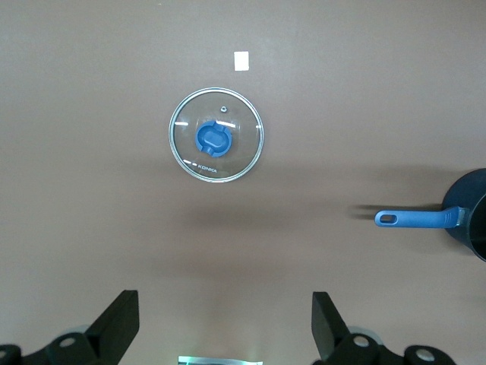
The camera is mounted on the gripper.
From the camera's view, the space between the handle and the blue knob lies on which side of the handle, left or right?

left

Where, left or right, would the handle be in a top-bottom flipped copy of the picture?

right

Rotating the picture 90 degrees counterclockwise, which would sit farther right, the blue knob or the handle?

the handle

